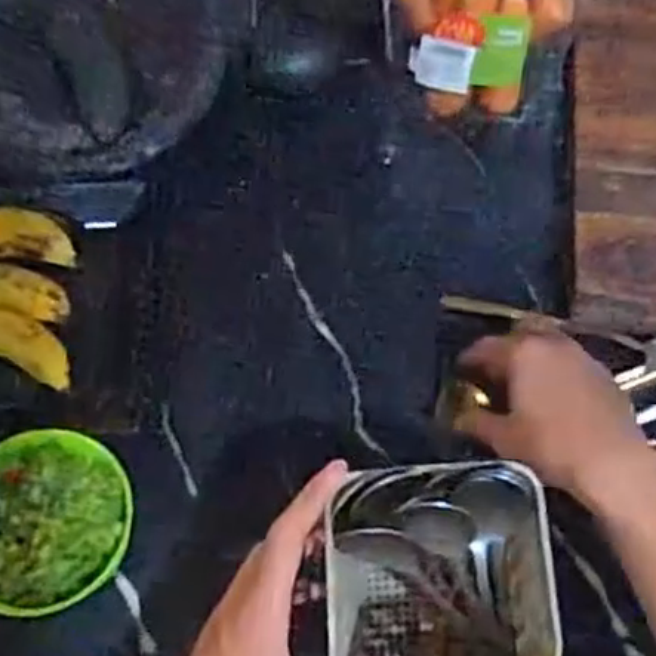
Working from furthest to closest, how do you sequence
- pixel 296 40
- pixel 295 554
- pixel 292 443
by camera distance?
pixel 296 40 > pixel 292 443 > pixel 295 554

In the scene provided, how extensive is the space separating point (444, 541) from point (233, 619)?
11.8 centimetres

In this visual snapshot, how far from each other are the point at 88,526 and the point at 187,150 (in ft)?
0.92

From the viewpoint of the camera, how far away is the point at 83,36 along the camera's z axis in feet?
2.37

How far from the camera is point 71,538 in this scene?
593 mm

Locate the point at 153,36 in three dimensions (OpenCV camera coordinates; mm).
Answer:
(-126, -212, 722)

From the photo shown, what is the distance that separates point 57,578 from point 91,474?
65mm

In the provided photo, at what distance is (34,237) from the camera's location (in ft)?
2.28

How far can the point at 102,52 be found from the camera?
71.6 centimetres

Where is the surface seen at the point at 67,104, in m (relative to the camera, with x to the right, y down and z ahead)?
(-0.185, -0.159, 0.713)

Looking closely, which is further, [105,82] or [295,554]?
[105,82]

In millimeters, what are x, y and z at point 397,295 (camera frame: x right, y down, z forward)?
(53, -24, 710)

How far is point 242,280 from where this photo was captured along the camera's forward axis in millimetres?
708

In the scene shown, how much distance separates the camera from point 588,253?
65.3 cm

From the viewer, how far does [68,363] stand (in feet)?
2.23

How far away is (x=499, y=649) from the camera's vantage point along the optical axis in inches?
22.47

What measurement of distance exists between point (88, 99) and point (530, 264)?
1.127 feet

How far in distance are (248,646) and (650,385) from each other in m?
0.33

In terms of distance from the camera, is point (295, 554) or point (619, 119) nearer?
point (295, 554)

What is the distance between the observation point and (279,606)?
48.4cm

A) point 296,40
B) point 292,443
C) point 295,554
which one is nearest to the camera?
point 295,554

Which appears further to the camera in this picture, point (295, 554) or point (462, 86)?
point (462, 86)

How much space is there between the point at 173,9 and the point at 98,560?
40.3 cm
